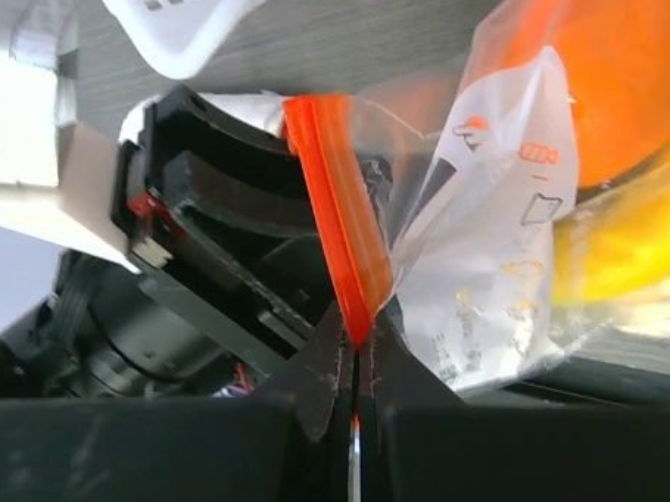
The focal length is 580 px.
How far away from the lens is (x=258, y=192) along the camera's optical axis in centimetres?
18.5

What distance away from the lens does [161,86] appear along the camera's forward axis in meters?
0.53

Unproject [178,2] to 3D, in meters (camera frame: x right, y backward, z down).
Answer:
(-0.094, -0.351, -0.150)

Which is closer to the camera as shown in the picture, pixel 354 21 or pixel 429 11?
pixel 429 11

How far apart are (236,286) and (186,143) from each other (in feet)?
0.20

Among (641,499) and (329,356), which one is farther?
(329,356)

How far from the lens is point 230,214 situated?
0.17 metres

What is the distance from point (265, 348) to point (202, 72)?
35.4 cm

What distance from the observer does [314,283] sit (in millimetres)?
193

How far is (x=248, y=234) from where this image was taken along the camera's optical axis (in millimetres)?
182

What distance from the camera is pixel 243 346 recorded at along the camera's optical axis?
0.19m

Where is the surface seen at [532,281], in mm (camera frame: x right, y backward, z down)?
(57, -163, 9)

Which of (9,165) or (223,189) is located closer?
(9,165)

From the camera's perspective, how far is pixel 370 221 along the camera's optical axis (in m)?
0.13

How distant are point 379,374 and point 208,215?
3.60 inches

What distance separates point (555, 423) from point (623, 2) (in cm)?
19.4

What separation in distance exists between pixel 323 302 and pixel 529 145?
0.273 feet

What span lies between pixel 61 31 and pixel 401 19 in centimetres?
23.9

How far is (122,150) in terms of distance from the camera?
20.0 centimetres

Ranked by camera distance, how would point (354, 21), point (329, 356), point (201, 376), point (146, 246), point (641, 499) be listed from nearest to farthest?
1. point (641, 499)
2. point (329, 356)
3. point (146, 246)
4. point (201, 376)
5. point (354, 21)

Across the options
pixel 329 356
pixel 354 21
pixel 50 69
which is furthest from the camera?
pixel 354 21

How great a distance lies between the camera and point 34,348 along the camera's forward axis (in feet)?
0.70

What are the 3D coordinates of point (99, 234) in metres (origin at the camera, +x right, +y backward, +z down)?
(-0.065, -0.164, -0.005)
